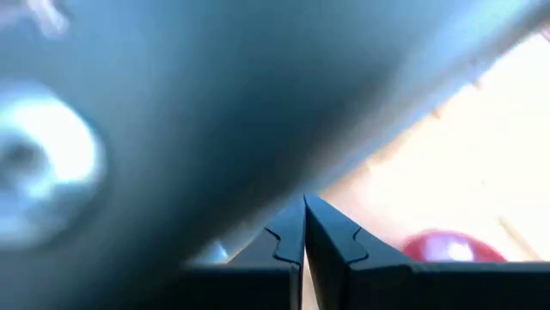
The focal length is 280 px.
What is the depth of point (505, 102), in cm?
16.9
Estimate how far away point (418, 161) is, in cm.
15.8
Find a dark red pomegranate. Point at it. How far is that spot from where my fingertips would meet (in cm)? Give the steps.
Where the fingertips would meet: at (307, 203), depth ≈ 10.9 cm
Dark red pomegranate: at (436, 245), depth ≈ 14.4 cm
Ahead = object depth - fingertip depth = 14.4 - 10.9 = 3.5 cm
Right of the fingertips ≈ 7.0 cm
Down from the fingertips ≈ 2.9 cm
Distance = √(ahead² + right² + down²) = √(3.5² + 7.0² + 2.9²) = 8.3 cm
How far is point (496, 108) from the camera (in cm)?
16.8
